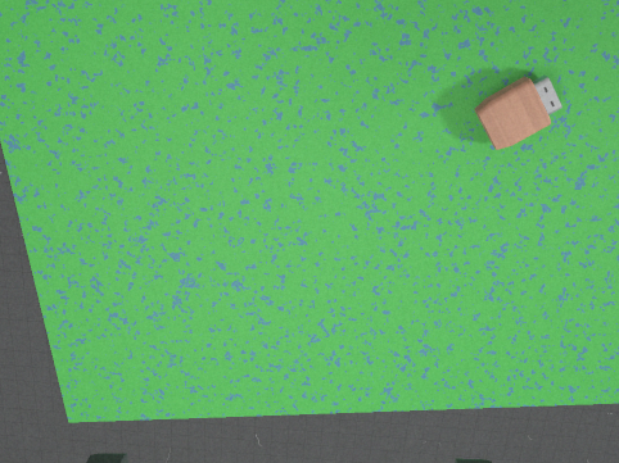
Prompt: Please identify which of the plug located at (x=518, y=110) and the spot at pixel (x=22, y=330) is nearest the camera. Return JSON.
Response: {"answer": "plug located at (x=518, y=110)"}

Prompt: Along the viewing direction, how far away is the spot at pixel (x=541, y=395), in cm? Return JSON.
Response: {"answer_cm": 33.0}

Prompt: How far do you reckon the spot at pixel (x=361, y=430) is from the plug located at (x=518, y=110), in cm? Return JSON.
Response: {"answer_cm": 17.4}

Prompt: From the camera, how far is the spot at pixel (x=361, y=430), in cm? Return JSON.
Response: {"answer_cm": 34.1}

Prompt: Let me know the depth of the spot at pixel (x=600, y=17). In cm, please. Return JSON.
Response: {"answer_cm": 26.9}

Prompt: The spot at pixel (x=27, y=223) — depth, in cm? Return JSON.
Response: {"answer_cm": 30.9}

